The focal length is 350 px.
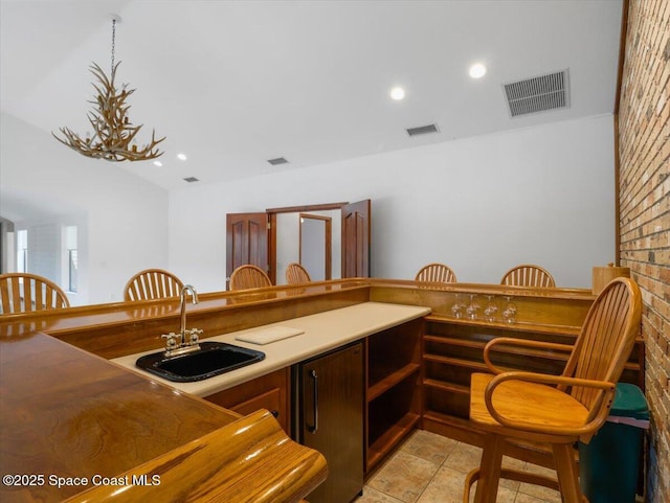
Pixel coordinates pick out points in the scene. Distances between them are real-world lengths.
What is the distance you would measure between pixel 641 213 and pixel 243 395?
7.40ft

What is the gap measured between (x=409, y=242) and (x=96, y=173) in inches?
239

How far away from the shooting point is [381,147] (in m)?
4.75

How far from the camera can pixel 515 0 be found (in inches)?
99.3

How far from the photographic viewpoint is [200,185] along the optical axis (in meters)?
7.19

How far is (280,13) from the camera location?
2984 mm

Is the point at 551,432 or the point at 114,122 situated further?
the point at 114,122

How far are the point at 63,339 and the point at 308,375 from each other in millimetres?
934

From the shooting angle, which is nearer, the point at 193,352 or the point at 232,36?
the point at 193,352

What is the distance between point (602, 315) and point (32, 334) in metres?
2.17

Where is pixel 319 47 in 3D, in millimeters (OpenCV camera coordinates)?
(-143, -1923, 3252)

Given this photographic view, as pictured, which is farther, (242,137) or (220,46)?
(242,137)

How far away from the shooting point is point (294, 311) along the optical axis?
224 cm

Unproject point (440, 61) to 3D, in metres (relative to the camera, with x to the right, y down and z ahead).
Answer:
(0.96, -1.74, 3.16)

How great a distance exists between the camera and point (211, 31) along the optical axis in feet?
10.9

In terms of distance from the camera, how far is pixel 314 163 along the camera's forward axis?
18.0ft

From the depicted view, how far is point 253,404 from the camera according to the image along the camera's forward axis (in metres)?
1.29

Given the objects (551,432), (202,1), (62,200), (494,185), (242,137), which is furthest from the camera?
(62,200)

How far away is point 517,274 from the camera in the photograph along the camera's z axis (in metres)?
3.26

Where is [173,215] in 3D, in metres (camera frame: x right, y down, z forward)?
(-3.62, -0.80, 7.73)

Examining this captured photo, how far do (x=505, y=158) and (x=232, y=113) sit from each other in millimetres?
3425

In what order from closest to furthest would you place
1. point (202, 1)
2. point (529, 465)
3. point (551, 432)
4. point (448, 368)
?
point (551, 432), point (529, 465), point (448, 368), point (202, 1)

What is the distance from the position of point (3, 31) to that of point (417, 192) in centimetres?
492
